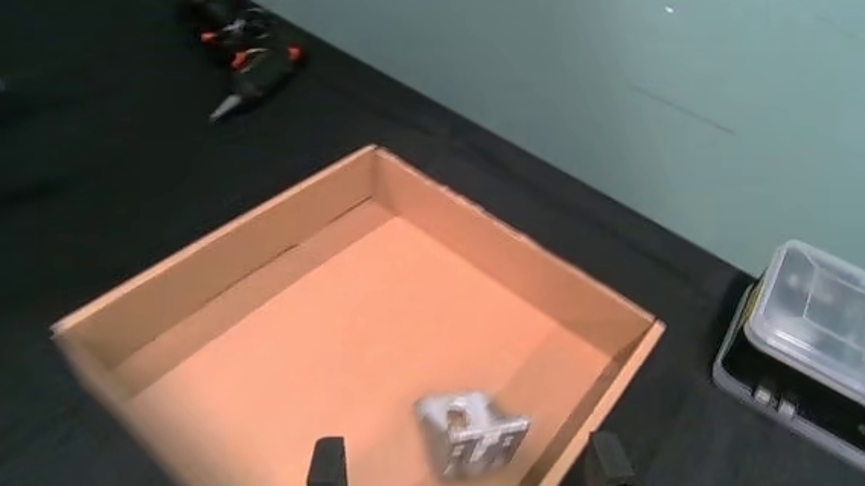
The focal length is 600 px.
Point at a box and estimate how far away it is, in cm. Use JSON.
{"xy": [210, 288], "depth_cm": 31.7}
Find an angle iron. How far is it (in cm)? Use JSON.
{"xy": [471, 433], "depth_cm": 23.9}
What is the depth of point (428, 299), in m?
0.343
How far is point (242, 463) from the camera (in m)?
0.261
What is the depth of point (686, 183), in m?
0.685
